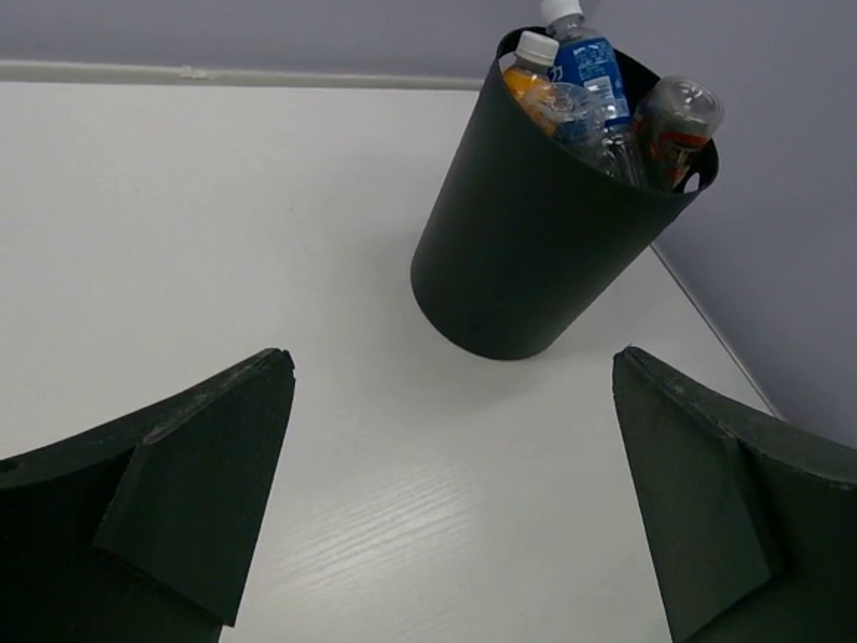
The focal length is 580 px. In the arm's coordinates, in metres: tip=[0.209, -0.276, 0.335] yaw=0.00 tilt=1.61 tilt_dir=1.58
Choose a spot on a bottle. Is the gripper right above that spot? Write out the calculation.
Bottle: at (676, 118)
Where the gripper would land: (277, 623)
Error right in the image ≈ 0.191 m
Error up in the image ≈ 0.301 m
Image right, in the arm's axes = (cos(yaw), sin(yaw)) = (cos(0.00), sin(0.00)) = (1.000, 0.000)
Image up, in the arm's axes = (-sin(yaw), cos(yaw)) = (0.000, 1.000)
Move = error right × image right + error up × image up = 0.191 × (1.000, 0.000) + 0.301 × (0.000, 1.000) = (0.191, 0.301) m
Target = tip + move = (0.209, -0.276) + (0.191, 0.301) = (0.400, 0.025) m
Length of the move = √(0.191² + 0.301²) = 0.356 m
Lined up (within 0.02 m)? 0.356 ≥ 0.02, so no
